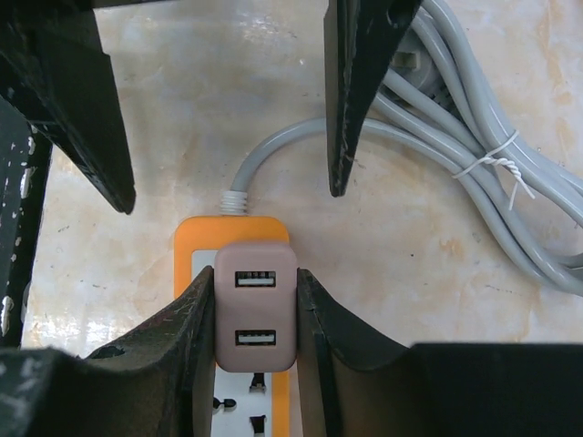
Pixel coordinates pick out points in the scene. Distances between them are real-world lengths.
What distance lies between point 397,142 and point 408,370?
18.7 cm

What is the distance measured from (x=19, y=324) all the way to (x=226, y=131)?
0.137 meters

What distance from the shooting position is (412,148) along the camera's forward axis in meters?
0.208

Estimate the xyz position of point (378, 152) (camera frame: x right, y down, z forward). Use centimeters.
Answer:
(4.5, -3.4, 20.6)

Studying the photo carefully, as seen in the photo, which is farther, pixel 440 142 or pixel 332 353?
pixel 440 142

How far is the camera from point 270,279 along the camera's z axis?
4.73 inches

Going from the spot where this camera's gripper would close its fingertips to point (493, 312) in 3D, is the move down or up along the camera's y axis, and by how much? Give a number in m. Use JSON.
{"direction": "down", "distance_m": 0.029}

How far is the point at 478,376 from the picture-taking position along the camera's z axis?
33 mm

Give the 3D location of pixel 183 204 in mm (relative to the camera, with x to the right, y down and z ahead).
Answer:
(-53, -7, 192)

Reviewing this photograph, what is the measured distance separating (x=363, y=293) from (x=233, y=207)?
3.13 inches

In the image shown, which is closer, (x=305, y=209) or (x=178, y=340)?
(x=178, y=340)

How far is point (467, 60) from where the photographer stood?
171 mm

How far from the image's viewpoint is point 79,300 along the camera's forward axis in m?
0.185

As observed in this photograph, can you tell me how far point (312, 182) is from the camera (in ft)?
0.660

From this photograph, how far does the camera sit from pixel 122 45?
0.622 ft

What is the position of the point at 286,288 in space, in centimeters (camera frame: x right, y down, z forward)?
(-0.2, 2.1, 11.8)

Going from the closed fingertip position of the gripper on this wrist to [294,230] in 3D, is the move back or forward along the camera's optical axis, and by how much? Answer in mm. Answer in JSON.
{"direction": "forward", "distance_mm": 51}

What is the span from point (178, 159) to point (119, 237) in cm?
4.8

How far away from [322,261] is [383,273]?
0.033 meters

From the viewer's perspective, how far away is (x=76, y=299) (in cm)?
18.5

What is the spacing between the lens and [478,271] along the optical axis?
0.697ft

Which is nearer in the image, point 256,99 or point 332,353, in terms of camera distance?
point 332,353

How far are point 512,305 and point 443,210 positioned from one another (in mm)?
64

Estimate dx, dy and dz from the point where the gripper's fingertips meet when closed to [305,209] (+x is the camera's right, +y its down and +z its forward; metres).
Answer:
(0.018, -0.026, 0.052)

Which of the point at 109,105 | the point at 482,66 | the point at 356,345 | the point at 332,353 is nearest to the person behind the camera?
the point at 332,353

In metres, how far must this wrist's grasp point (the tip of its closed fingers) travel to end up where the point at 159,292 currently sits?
0.069

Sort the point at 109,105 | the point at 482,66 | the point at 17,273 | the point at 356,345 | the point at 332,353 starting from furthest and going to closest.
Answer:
the point at 482,66, the point at 17,273, the point at 109,105, the point at 356,345, the point at 332,353
